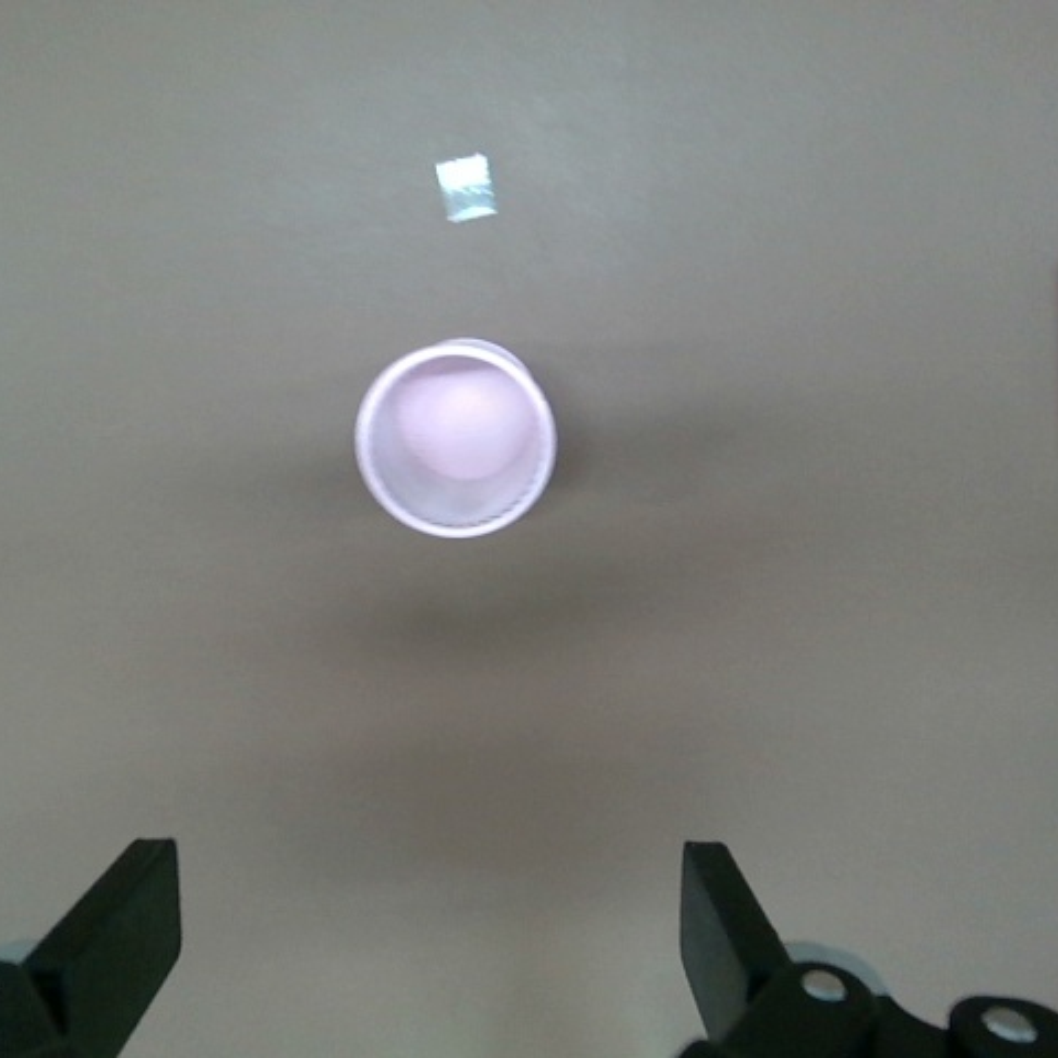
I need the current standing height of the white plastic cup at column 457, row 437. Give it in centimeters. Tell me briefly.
The white plastic cup at column 457, row 437 stands 8.8cm high.
